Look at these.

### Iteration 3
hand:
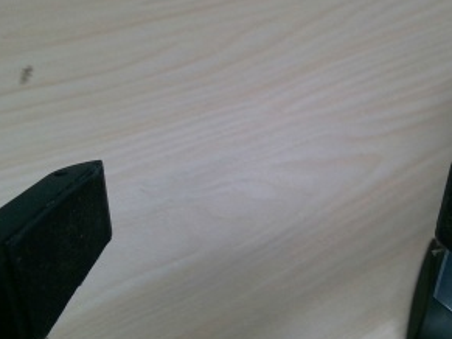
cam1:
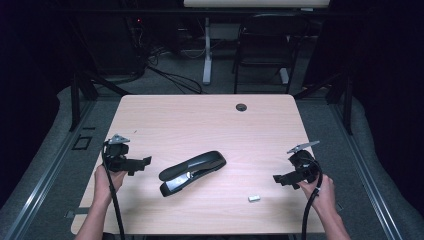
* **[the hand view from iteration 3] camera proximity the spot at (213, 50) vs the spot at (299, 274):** spot at (299, 274)
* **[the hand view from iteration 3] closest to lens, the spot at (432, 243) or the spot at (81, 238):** spot at (81, 238)

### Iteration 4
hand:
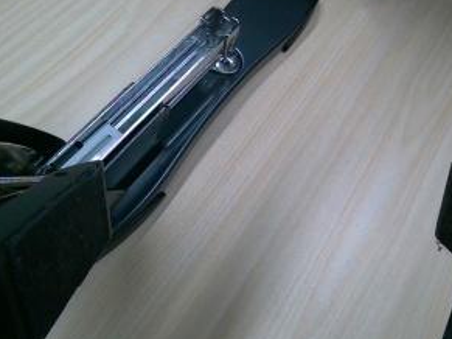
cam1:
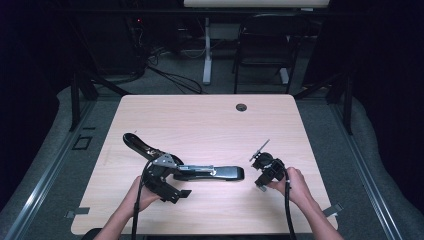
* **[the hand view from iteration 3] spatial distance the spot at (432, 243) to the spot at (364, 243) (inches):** 1.6
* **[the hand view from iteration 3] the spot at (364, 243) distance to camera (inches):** 7.3
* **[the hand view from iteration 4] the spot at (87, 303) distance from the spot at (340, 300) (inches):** 5.0
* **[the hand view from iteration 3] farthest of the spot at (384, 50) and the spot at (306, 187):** spot at (384, 50)
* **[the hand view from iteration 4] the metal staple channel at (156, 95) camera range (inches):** 6.3
